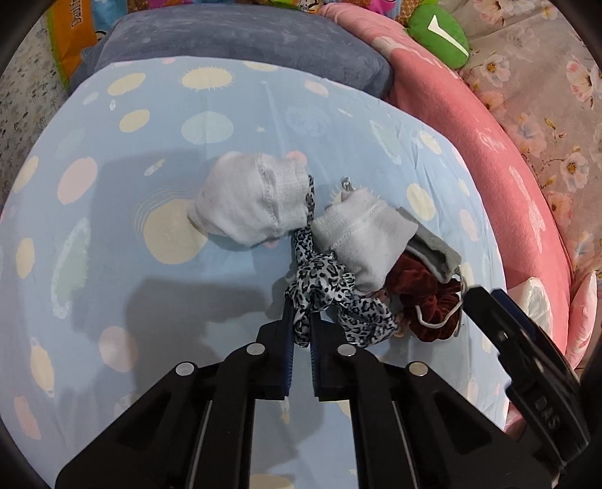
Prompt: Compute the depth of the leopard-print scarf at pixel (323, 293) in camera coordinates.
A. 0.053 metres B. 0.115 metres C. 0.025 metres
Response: B

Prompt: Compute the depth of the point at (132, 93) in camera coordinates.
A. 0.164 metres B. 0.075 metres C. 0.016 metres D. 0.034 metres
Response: A

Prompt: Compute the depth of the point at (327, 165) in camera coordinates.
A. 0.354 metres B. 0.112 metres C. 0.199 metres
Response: C

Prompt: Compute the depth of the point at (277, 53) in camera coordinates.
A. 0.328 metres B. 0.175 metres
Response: A

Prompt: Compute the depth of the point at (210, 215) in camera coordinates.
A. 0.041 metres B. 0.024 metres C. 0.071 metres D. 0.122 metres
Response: D

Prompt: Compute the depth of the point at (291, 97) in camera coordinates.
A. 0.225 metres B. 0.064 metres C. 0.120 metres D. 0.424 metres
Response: A

